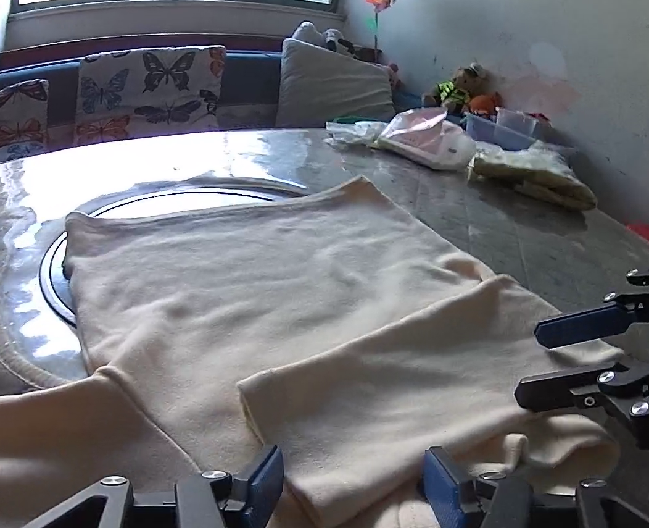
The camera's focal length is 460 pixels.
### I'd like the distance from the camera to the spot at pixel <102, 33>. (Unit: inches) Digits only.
80.9

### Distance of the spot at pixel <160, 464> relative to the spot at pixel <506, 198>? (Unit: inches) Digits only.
20.9

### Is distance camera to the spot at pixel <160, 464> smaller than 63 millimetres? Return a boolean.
false

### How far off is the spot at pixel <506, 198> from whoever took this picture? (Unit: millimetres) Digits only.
562

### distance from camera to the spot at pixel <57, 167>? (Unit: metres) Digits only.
0.473

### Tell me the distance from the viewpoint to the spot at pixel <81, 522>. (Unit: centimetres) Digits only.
7.3

